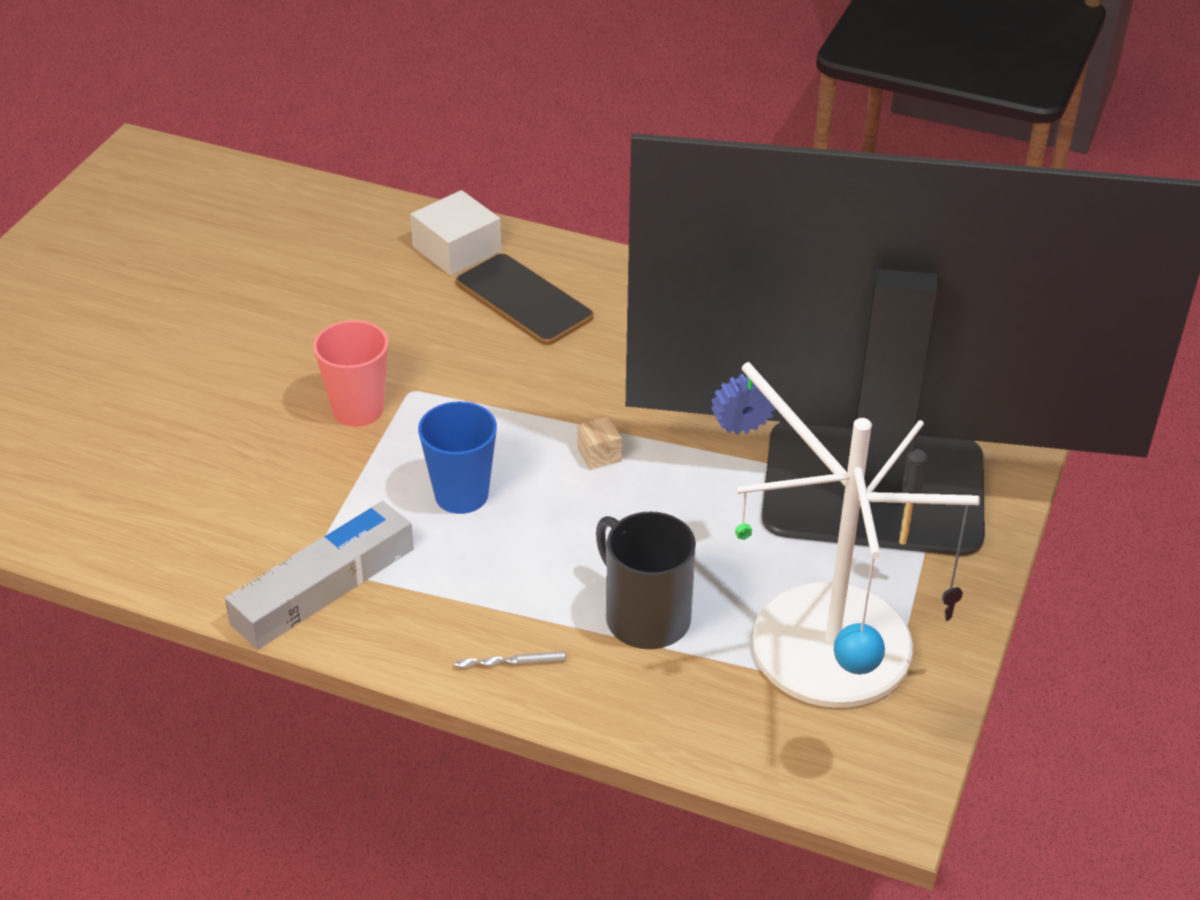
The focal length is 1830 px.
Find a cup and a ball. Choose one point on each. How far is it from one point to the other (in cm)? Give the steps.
Cup: pixel (459, 454), depth ≈ 176.1 cm
Ball: pixel (859, 649), depth ≈ 149.7 cm
Gap across the image ≈ 38.2 cm
Depth gap = 176.1 − 149.7 = 26.4 cm
Distance = √(gap across the image² + depth gap²) = √(38.2² + 26.4²) = 46.4 cm
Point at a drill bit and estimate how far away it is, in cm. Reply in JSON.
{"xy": [514, 659], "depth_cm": 168.4}
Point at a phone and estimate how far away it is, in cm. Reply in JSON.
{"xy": [524, 299], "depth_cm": 207.5}
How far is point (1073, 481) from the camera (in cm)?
308.6
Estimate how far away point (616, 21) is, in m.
4.20
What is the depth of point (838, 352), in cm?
174.5
